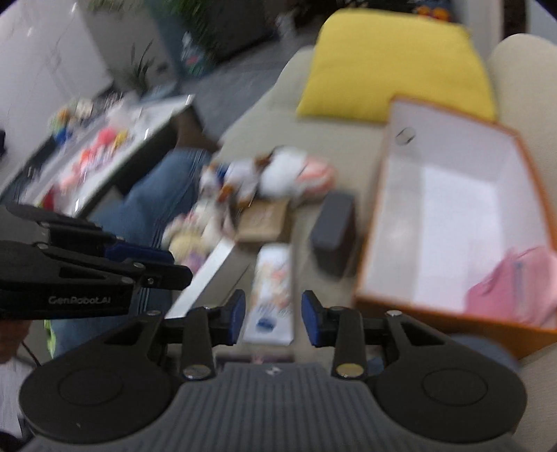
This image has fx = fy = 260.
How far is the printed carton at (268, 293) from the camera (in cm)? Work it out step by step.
Actual span ≈ 12.1 cm
Endpoints: (266, 345), (271, 244)
Span in pixels = √((271 - 266)² + (345 - 244)²) = 101 px
Depth = focal length · actual span / span in pixels = 260 · 12.1 / 101 = 31.1 cm
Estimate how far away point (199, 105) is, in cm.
189.1
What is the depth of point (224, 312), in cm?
9.5
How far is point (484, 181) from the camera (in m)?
0.323
